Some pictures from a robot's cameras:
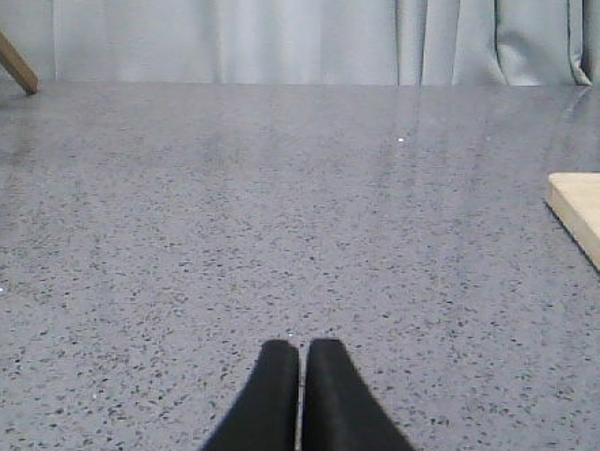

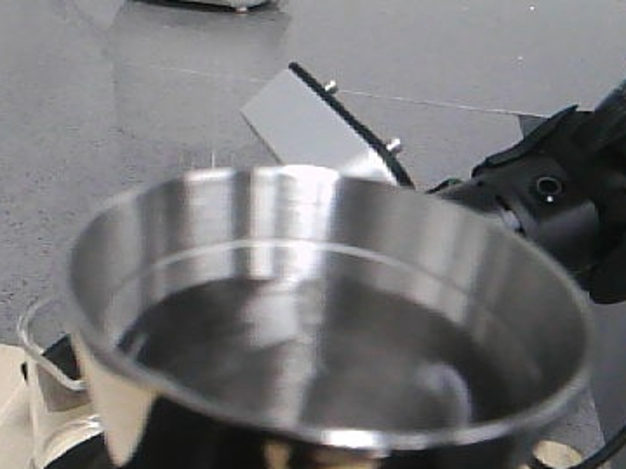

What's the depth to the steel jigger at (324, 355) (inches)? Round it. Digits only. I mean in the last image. 5
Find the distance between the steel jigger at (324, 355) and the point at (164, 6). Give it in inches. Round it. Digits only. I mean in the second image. 36
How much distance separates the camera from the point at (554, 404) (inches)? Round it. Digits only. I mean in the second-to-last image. 10
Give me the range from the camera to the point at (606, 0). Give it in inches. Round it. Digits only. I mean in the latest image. 50
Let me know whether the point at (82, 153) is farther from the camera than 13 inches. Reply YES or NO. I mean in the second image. YES
